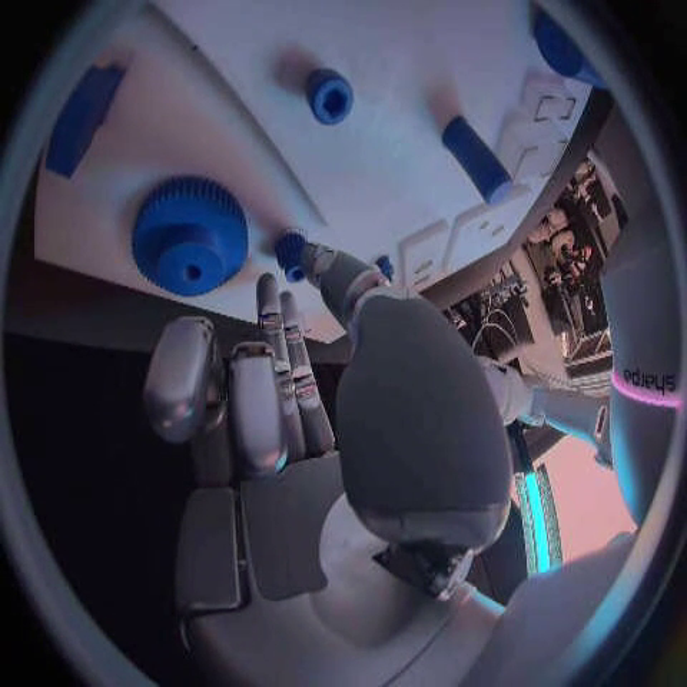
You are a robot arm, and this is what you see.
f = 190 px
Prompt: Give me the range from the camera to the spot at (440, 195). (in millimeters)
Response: 126 mm

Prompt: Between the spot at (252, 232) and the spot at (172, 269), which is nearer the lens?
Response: The spot at (172, 269)

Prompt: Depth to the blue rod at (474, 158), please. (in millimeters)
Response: 59 mm

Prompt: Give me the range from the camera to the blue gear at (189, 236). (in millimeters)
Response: 63 mm

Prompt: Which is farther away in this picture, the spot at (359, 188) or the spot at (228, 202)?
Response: The spot at (359, 188)

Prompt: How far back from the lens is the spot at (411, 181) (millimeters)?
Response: 106 mm

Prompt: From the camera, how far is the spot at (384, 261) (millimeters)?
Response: 179 mm

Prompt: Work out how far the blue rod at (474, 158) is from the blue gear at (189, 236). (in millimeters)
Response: 129 mm

